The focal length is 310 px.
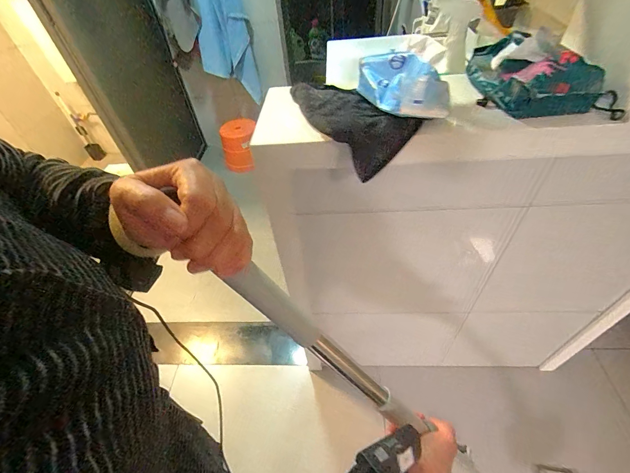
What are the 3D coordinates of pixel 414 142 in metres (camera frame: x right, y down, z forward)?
(0.152, -0.143, 0.468)

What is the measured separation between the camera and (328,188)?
0.537 m

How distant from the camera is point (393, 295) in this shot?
2.645 feet

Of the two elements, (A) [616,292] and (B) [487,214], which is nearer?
(B) [487,214]

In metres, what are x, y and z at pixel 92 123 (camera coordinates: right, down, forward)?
(-1.565, -0.793, 2.167)

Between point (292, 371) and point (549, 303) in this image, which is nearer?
point (549, 303)

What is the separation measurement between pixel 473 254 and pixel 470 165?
0.942 feet

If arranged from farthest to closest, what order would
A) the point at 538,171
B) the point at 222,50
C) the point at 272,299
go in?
the point at 222,50 → the point at 538,171 → the point at 272,299

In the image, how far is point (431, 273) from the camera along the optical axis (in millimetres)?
760

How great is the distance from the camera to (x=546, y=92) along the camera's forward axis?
461mm

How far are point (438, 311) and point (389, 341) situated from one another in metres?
0.221

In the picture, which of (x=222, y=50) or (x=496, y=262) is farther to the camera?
(x=222, y=50)

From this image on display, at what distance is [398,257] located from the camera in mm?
724

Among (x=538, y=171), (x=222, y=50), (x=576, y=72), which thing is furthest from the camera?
(x=222, y=50)

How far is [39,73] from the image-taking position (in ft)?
6.529

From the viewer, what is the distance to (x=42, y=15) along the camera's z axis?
114.1 centimetres

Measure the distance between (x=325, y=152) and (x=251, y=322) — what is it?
102.9 cm

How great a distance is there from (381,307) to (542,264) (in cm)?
39.1

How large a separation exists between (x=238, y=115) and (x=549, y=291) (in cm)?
202.0

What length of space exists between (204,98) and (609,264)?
2.237 m

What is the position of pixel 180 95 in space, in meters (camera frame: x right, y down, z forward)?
(-0.863, -0.904, 1.976)

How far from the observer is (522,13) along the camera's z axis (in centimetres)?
71.0

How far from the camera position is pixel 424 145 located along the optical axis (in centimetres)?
47.3
